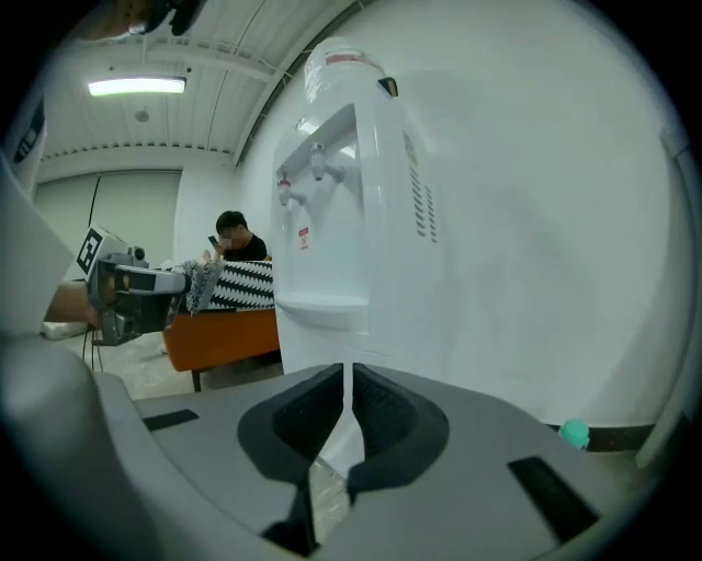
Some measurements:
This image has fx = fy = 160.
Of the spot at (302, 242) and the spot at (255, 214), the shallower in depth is the spot at (302, 242).
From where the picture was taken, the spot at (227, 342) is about 557 millimeters away.
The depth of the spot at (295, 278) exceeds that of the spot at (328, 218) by 77 millimeters.
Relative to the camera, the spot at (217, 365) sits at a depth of 529 millimeters.
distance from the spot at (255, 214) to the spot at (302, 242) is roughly 1686 millimeters
